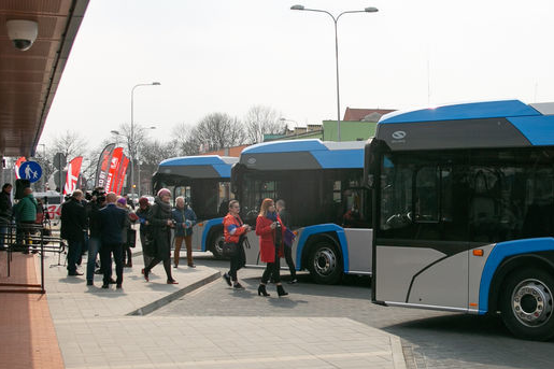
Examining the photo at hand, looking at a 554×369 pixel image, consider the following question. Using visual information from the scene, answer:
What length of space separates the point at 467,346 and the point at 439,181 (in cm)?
231

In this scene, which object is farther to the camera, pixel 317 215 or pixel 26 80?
pixel 317 215

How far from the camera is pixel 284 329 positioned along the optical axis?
12.2 meters

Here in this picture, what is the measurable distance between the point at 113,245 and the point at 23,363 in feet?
28.3

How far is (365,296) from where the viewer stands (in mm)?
17479

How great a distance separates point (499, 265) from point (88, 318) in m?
5.83

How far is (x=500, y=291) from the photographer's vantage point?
11640 mm

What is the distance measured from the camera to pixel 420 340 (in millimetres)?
11629

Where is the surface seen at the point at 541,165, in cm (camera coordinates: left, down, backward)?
(-323, -24, -1098)

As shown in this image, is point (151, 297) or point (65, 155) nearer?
point (151, 297)

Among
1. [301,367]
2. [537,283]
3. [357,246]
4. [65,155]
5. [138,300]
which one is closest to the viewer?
[301,367]

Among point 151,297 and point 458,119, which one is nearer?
point 458,119

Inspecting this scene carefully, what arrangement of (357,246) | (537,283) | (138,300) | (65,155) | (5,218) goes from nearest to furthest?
(537,283), (138,300), (357,246), (5,218), (65,155)

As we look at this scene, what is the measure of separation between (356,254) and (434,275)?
7398 mm

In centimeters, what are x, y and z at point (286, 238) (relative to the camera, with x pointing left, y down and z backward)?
(-23, 112, -1946)

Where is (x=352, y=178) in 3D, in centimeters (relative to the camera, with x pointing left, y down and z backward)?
(-165, -14, -2014)

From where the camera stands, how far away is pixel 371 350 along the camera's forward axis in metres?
10.5

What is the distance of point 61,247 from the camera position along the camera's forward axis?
2448 cm

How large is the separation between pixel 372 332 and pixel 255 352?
2140 mm

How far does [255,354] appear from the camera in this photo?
10.3 m

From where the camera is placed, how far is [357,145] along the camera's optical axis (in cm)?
2064

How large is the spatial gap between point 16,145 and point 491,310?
45.0 ft

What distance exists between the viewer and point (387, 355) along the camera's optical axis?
10.2m
